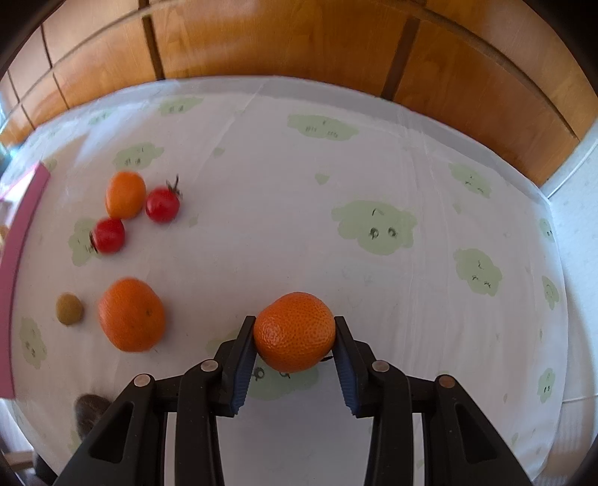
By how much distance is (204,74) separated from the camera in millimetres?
260

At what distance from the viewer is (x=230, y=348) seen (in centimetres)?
9.0

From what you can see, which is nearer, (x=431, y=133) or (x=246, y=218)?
(x=246, y=218)

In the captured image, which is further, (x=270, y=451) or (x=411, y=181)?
(x=411, y=181)

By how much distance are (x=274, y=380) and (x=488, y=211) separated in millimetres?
269

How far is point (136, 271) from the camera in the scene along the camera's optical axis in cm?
13.4

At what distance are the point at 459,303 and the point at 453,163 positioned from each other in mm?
173

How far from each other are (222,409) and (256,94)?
0.978 ft

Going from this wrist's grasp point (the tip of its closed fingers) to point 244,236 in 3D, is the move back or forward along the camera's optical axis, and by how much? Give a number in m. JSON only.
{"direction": "forward", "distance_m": 0.021}

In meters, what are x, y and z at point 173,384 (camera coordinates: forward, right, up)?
(0.070, -0.046, -0.047)

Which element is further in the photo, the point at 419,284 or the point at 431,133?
the point at 431,133

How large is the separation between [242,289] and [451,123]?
374mm

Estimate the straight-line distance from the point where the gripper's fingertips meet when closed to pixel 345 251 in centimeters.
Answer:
5.9

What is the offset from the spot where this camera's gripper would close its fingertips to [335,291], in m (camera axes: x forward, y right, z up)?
(0.011, 0.024, 0.018)

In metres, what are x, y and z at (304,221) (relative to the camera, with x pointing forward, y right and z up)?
(0.158, 0.007, 0.028)

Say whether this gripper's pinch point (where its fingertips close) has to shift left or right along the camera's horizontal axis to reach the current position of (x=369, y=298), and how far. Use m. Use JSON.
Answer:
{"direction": "right", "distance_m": 0.047}

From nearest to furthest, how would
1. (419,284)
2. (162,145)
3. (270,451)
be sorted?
(270,451), (419,284), (162,145)

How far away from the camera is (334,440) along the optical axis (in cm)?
10.3

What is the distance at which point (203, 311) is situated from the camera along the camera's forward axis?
0.423 ft

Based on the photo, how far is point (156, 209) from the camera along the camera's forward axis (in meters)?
0.14

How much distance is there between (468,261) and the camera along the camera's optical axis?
0.517 feet

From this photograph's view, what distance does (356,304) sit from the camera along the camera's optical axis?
138mm

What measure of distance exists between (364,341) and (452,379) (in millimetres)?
69

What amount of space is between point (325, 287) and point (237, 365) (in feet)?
0.26

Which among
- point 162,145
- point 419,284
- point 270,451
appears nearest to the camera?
point 270,451

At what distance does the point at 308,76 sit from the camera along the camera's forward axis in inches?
9.91

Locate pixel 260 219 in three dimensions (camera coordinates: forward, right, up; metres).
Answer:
(0.156, -0.023, 0.029)
